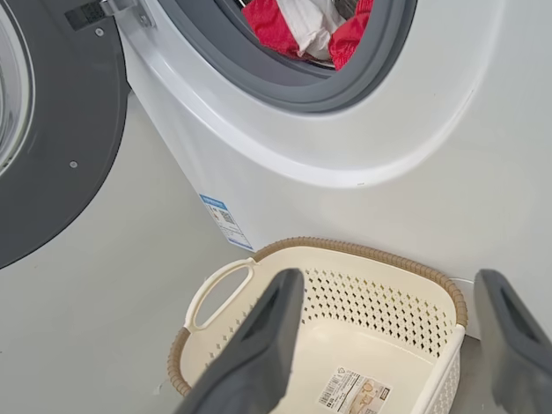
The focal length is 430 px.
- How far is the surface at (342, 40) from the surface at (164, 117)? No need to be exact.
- 292 millimetres
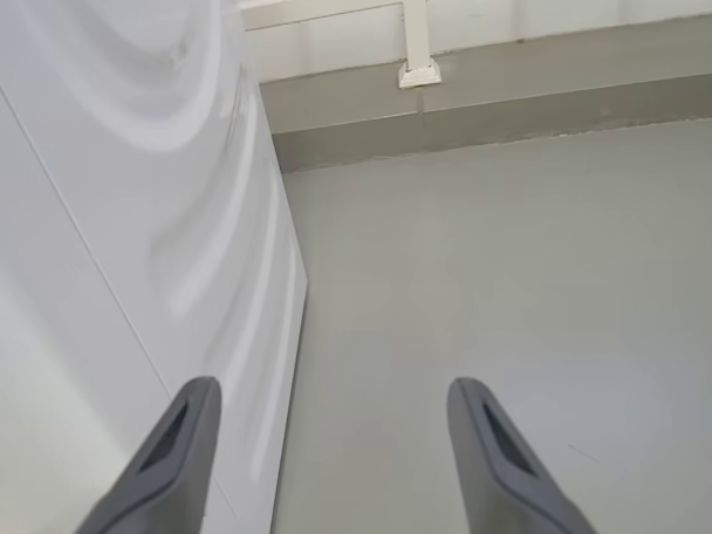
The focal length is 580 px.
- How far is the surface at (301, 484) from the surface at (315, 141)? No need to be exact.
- 685 millimetres
